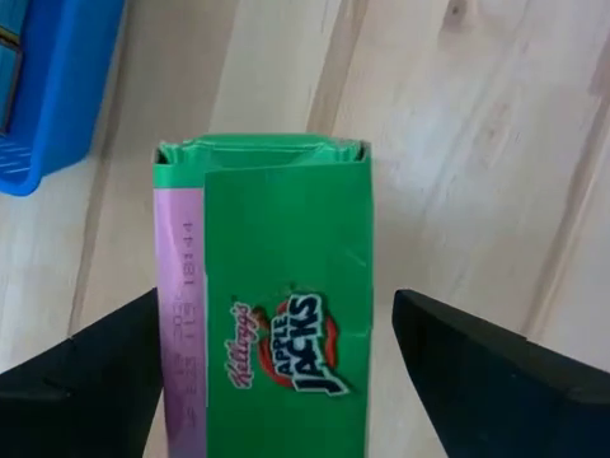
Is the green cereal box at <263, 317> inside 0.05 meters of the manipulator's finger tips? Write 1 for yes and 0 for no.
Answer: 1
